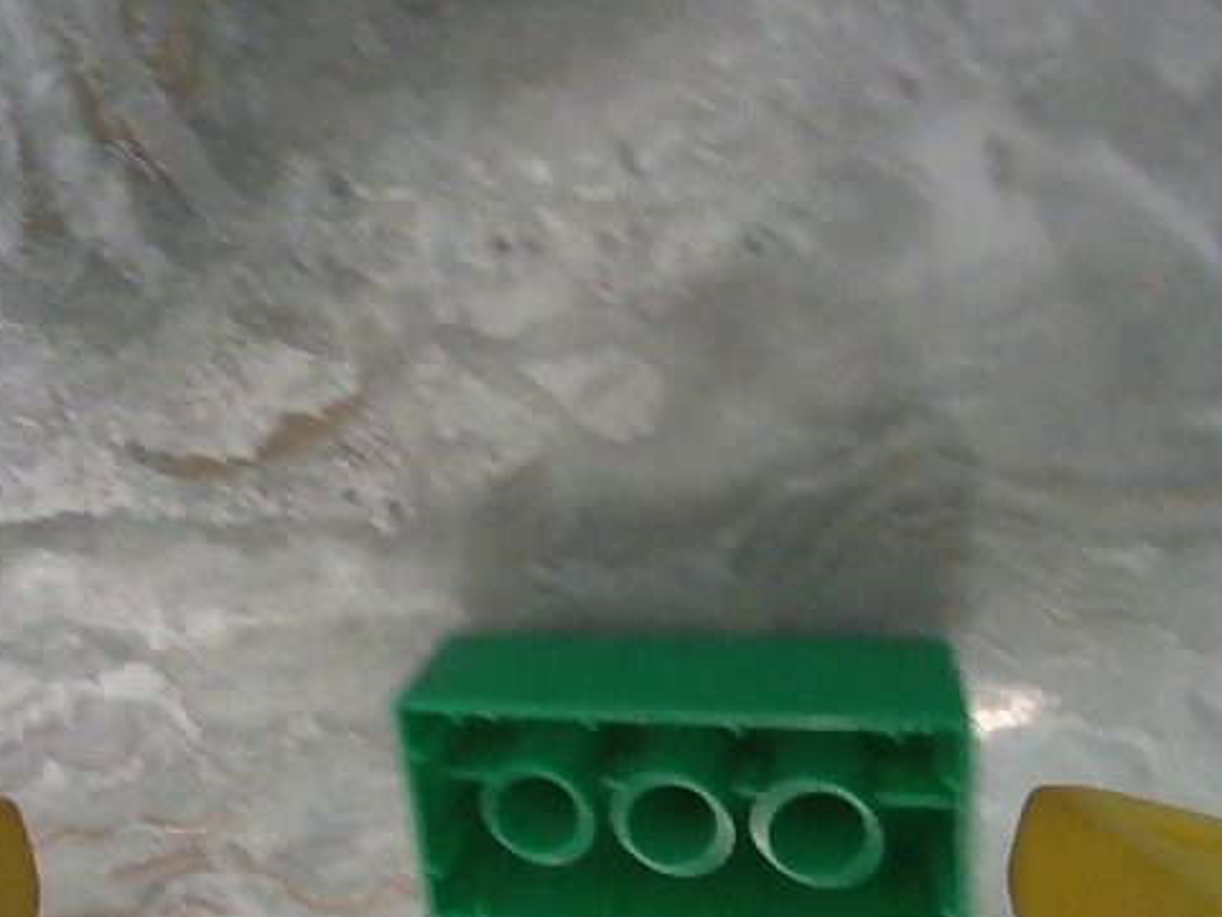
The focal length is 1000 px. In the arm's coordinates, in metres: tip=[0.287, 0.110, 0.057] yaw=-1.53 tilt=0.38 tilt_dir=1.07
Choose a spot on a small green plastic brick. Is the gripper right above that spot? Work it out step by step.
Small green plastic brick: pixel (724, 796)
Going straight down, the gripper lands at: (593, 719)
Gap right in the picture ≈ 0.015 m
Gap up in the picture ≈ -0.007 m
Picture right, in the arm's axes = (cos(yaw), sin(yaw)) = (cos(-1.53), sin(-1.53)) = (0.041, -0.999)
Picture up, in the arm's axes = (-sin(yaw), cos(yaw)) = (0.999, 0.041)
Move = gap right × picture right + gap up × picture up = 0.015 × (0.041, -0.999) + (-0.007) × (0.999, 0.041) = (-0.006, -0.015) m
New position = tip + move = (0.287, 0.110) + (-0.006, -0.015) = (0.281, 0.095) m
Distance to move = √((-0.006)² + (-0.015)²) = 0.016 m
Lined up (within 0.02 m)? 0.016 < 0.02, so yes
